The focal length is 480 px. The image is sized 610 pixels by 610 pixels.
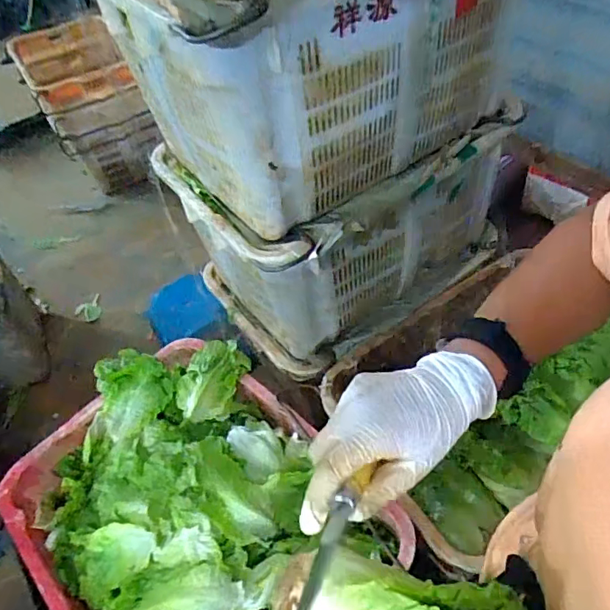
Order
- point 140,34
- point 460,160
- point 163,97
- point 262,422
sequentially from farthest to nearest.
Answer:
point 262,422 → point 460,160 → point 163,97 → point 140,34

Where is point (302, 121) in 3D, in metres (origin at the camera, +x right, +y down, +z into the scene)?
(-0.001, -0.253, 0.675)

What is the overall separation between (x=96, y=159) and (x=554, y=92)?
1824mm

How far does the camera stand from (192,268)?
183.4 centimetres

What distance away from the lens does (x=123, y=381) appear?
99.0 centimetres

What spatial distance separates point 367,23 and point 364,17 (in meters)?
0.01

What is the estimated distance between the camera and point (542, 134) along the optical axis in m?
1.16

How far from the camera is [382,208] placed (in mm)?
817

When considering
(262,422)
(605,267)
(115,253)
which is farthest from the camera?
(115,253)

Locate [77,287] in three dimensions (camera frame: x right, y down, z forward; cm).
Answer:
(-90.7, -6.8, 203.2)

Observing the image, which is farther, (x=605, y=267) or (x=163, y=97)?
(x=163, y=97)

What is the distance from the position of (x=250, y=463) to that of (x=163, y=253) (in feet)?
3.65

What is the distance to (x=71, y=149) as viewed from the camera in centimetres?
212.9

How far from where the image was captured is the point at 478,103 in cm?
89.7

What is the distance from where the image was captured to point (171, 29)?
535 millimetres

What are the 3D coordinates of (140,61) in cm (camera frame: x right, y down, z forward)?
(-23.4, -35.3, 72.9)

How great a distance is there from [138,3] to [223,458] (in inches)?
25.49

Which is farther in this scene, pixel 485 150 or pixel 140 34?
pixel 485 150

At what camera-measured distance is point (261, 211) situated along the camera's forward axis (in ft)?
2.48

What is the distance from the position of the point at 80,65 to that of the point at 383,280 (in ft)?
6.21

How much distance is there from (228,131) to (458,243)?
0.63 m

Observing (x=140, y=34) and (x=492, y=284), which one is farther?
(x=492, y=284)

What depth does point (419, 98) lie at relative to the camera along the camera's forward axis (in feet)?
2.58
